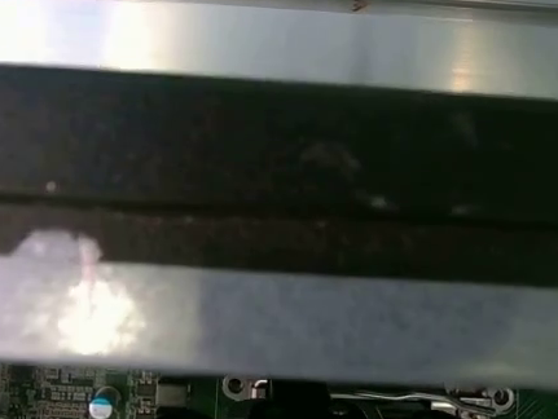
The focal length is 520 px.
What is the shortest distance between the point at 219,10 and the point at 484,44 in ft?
0.366

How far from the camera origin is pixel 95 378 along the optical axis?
18.0cm

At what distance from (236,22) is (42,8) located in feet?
0.261

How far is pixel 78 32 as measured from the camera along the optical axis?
0.203 m

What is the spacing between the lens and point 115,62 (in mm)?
204

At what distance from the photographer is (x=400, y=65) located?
0.698 feet

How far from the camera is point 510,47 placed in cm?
21.3

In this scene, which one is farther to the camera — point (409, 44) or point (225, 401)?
point (409, 44)

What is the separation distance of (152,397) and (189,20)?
146mm

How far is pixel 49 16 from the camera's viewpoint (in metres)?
0.201

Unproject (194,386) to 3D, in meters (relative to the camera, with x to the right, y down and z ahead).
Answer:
(-0.030, 0.062, 0.182)

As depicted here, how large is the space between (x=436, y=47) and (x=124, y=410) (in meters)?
0.185

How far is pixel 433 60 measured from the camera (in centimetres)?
21.3

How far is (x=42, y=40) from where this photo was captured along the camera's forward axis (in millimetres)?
202

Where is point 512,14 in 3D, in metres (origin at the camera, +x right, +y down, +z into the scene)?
(0.098, -0.082, 0.213)

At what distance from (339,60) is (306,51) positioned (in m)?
0.015

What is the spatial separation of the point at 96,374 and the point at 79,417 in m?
0.016

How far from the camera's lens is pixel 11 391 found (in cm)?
17.9

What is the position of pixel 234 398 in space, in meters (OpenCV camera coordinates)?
(-0.015, 0.066, 0.183)
